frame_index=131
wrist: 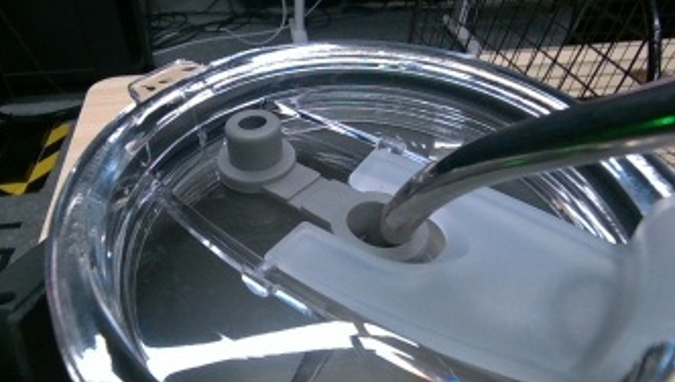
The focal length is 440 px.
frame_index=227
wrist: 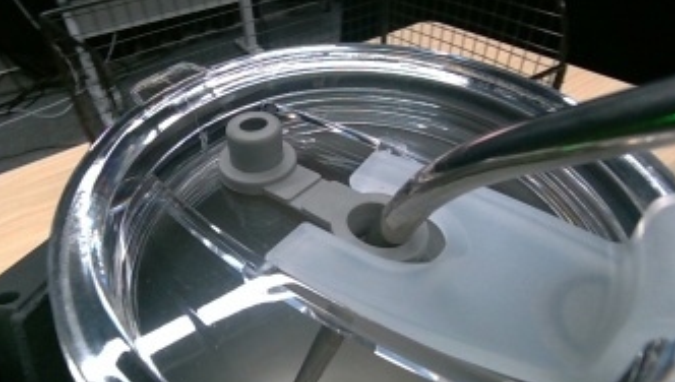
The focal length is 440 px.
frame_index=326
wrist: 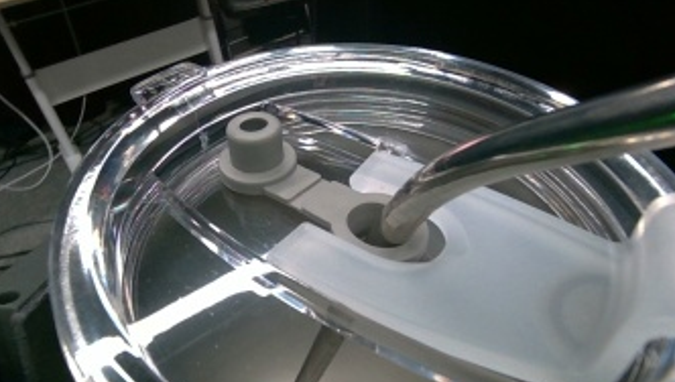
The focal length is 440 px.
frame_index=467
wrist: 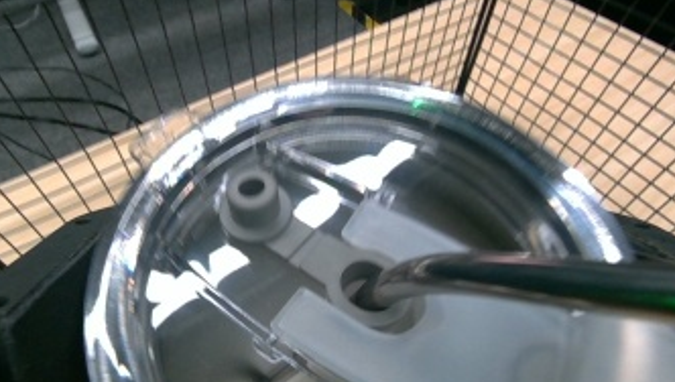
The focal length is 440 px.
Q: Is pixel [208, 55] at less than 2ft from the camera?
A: no
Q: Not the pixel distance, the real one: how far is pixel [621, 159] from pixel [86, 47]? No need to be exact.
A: around 5ft
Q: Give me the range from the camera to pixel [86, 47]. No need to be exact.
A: around 5ft
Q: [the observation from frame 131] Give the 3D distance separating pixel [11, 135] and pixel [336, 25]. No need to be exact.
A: around 5ft
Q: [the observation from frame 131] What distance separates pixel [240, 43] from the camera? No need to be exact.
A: around 6ft
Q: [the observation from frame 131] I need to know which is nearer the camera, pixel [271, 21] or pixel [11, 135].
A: pixel [11, 135]
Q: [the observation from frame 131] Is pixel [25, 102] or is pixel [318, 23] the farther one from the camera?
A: pixel [318, 23]
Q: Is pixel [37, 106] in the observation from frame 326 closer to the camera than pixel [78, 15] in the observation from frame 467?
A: no
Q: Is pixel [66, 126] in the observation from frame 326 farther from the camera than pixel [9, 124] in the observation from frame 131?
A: yes
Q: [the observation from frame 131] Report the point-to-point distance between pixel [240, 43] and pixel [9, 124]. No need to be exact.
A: around 3ft
